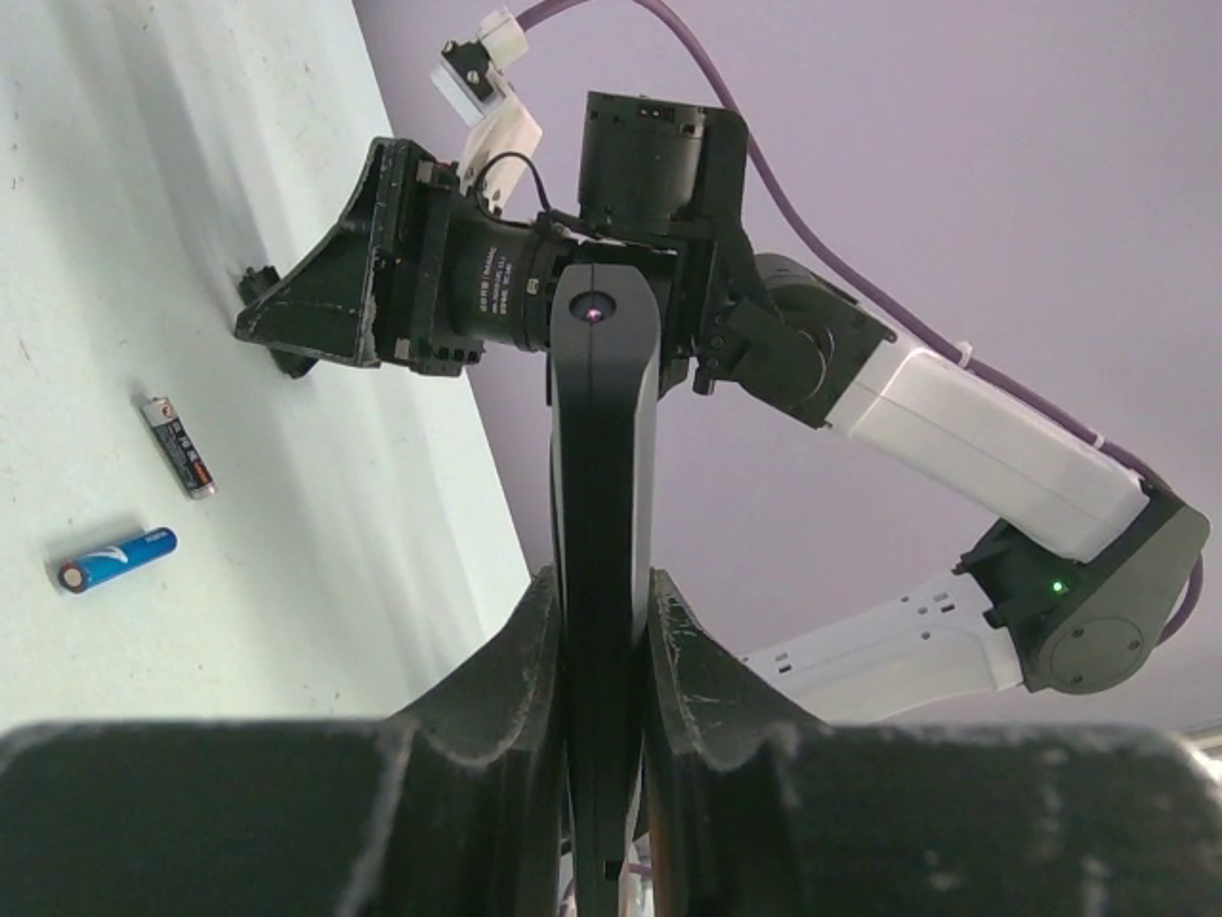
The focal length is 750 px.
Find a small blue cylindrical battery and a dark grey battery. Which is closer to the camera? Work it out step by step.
Small blue cylindrical battery: at (96, 568), depth: about 23.7 cm
Dark grey battery: at (180, 449), depth: about 29.3 cm
Compare the depths: 23.7 < 29.3
Answer: small blue cylindrical battery
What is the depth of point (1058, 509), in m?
0.389
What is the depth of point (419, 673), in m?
0.449
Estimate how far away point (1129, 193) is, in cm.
70.9
